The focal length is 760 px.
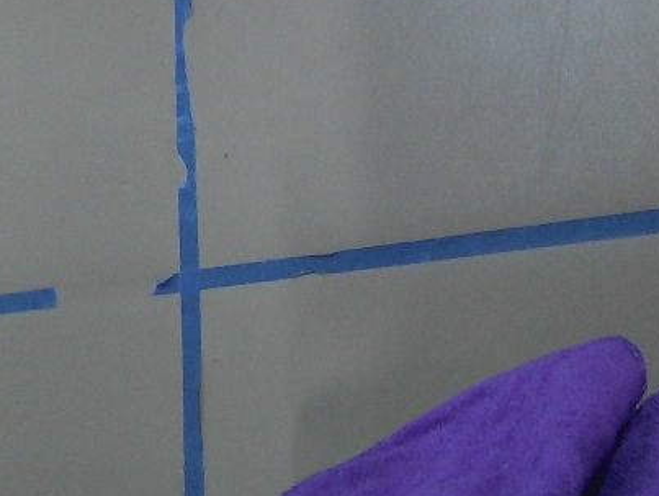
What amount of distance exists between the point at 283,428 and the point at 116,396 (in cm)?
8.5

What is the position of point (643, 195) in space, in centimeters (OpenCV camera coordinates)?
(12.8, -2.1, 30.1)

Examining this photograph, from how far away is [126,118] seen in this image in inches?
15.17

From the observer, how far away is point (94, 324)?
0.372 meters

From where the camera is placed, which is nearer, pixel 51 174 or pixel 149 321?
pixel 149 321

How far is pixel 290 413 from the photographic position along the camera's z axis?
0.333m

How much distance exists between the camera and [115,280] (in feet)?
1.221

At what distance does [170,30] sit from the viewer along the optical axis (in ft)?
1.266

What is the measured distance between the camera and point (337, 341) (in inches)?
13.07

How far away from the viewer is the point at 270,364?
34.0 cm

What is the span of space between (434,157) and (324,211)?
5.5 centimetres

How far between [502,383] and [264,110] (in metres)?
0.181

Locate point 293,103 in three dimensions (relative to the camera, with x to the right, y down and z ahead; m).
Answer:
(-0.017, -0.068, 0.358)

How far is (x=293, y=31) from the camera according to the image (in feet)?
1.195

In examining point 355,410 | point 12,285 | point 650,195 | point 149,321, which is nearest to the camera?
point 650,195

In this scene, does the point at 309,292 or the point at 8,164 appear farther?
the point at 8,164

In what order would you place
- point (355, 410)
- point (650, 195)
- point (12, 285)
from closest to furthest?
point (650, 195), point (355, 410), point (12, 285)

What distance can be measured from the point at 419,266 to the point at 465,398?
8.3cm

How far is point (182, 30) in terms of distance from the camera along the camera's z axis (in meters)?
0.384

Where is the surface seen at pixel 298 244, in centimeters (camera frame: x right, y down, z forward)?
(-1.4, -0.2, 34.5)

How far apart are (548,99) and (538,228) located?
0.057 metres

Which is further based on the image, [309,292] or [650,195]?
[309,292]

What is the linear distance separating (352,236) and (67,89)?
0.175 m
